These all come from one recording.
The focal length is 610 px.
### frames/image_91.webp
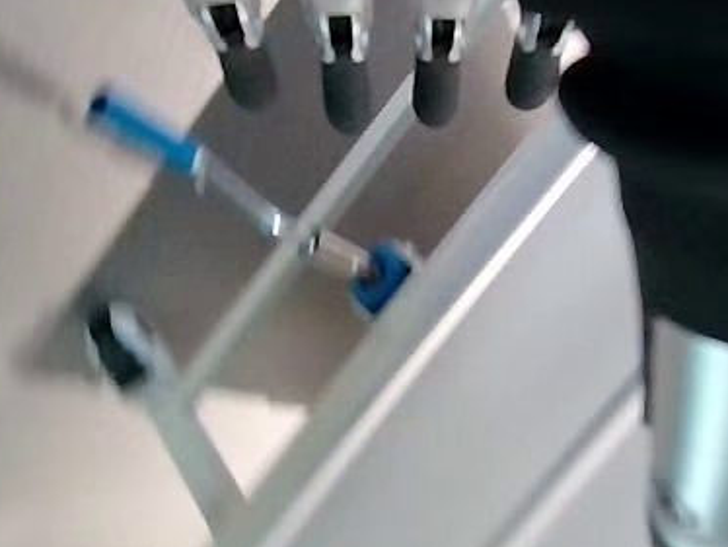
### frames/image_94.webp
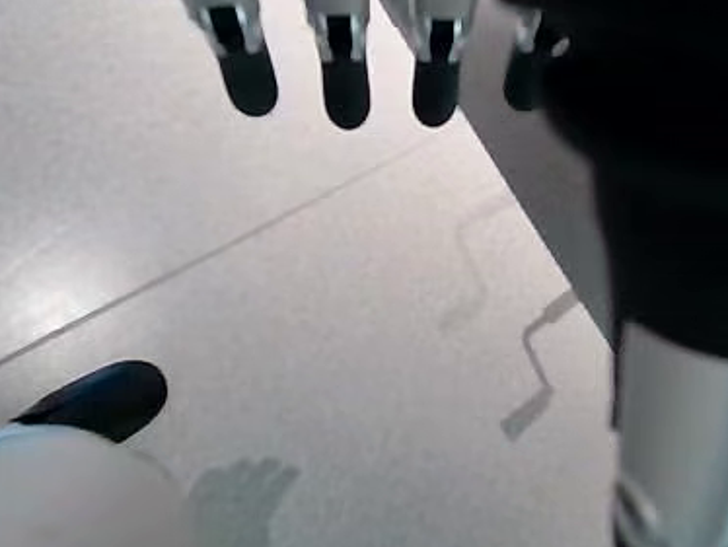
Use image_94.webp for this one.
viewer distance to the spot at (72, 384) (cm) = 58.8
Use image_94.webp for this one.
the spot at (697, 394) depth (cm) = 7.5
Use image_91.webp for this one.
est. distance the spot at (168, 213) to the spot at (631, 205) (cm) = 75.9
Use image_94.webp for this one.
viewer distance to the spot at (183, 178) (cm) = 69.8
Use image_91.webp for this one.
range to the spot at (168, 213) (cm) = 78.8
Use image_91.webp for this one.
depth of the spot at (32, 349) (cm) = 79.7
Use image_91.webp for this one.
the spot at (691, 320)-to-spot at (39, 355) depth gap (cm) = 72.1
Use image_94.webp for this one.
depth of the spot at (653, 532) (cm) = 8.9
